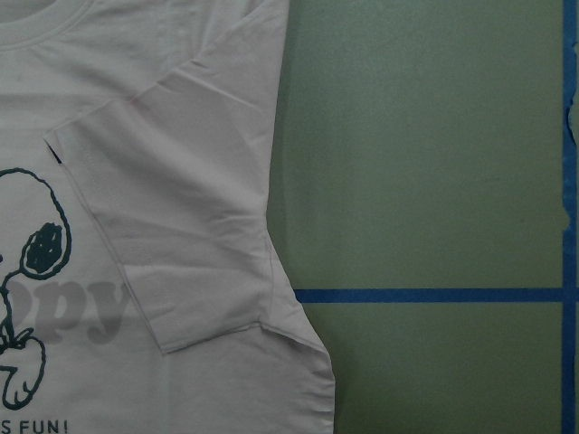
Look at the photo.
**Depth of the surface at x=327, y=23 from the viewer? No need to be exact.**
0.30 m

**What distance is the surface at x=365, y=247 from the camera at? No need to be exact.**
0.30 m

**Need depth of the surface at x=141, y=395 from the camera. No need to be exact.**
0.29 m

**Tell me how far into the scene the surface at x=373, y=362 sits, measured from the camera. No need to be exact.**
0.30 m

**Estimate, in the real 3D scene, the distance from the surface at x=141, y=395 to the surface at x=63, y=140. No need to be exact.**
0.19 m

